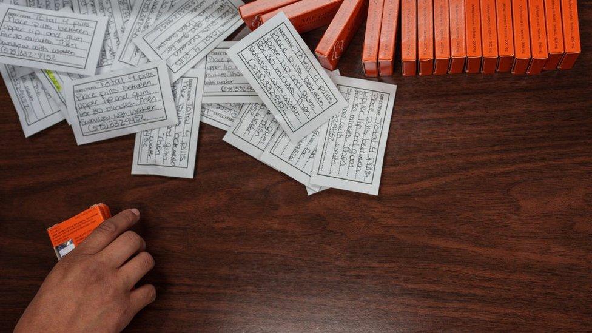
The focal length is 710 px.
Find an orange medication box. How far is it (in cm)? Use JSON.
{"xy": [76, 228], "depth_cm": 56.1}
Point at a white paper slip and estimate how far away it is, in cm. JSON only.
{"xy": [287, 76], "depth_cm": 54.8}
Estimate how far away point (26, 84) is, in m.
0.601
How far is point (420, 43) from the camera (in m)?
0.529
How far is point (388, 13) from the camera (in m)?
0.537
